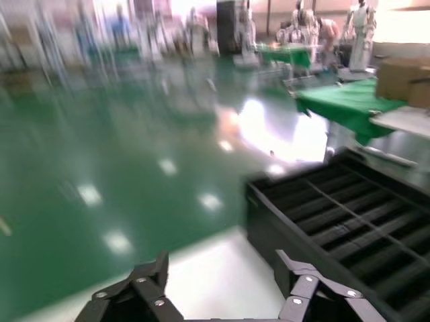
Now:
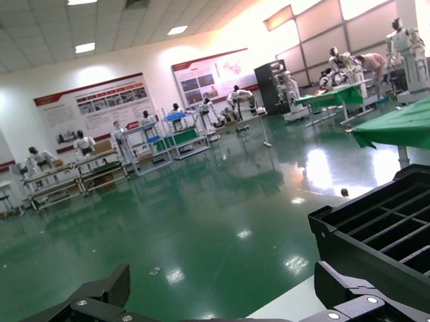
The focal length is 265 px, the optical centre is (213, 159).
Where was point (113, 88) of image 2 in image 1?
out of view
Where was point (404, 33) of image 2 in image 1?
[364, 10]
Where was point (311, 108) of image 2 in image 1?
[261, 57]
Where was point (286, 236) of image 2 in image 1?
[209, 178]
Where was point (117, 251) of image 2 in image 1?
[27, 164]
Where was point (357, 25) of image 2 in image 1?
out of view
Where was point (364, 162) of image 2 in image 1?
[295, 125]
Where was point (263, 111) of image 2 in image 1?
[215, 45]
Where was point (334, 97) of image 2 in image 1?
[286, 54]
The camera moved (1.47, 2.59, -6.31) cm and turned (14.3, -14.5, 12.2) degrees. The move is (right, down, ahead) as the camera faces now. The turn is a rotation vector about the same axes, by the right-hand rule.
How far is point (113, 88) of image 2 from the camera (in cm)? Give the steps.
Same point in image 1: out of view, so can't triangulate
Depth by eye ≈ 718.6 cm
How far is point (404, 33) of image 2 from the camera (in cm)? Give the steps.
Same point in image 1: (364, 10)
Lens distortion: small
Corrected for the turn = (364, 10) rotated by (-14.3, 14.5, -12.2) degrees = (409, 35)
Parallax in x = 409 - 404 = 5 px, too small to triangulate
Depth by eye ≈ 442.8 cm
